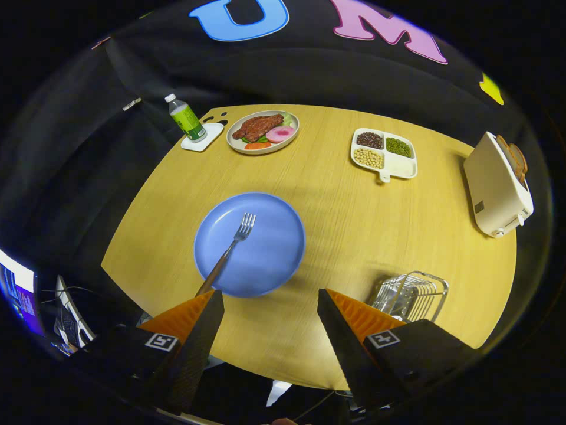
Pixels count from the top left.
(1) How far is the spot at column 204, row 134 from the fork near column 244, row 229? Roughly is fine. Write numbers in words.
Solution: Four hundred fourteen millimetres
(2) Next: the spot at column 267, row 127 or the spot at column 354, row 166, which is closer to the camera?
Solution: The spot at column 354, row 166
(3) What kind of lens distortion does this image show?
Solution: Wide-angle fisheye distortion
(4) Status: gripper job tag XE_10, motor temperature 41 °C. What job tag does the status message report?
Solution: The reported job tag is XE_10.
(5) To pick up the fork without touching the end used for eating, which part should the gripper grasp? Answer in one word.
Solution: Handle
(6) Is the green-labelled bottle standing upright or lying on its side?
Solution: The bottle is standing upright.
